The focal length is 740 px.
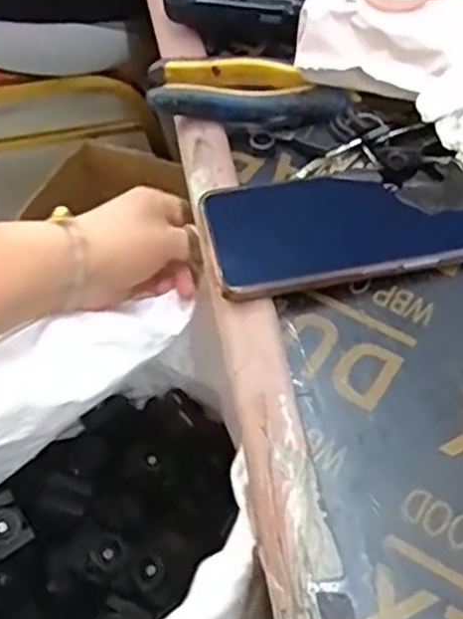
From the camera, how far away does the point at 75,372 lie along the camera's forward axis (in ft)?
1.655

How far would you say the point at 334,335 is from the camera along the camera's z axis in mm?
400

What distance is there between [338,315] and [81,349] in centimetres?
18.9

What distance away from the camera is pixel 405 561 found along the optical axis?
1.081 ft

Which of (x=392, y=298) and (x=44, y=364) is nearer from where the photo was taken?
(x=392, y=298)

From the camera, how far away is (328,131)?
0.465 meters

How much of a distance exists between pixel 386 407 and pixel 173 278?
0.663 ft

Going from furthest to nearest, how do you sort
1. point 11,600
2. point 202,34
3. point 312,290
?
point 11,600
point 202,34
point 312,290

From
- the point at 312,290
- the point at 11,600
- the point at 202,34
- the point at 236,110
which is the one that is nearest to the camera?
the point at 312,290

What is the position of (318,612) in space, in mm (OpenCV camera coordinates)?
(37, 129, 321)

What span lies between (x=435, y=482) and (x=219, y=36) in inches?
13.84

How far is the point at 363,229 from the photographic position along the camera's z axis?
1.692 ft

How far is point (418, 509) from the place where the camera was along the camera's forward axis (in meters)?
0.342

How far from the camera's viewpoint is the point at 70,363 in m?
0.503

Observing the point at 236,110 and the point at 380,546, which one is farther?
the point at 236,110

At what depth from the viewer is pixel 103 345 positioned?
509 millimetres

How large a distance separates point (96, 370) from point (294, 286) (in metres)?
0.174

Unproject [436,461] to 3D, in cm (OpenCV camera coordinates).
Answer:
(9.9, 7.3, 35.6)

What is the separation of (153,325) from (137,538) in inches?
8.47

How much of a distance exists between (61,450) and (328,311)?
1.226 ft

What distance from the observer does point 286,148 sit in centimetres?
47.5

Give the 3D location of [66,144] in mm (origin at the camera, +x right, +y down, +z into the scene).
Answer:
(-248, -248, 1119)

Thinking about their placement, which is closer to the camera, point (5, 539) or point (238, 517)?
point (238, 517)
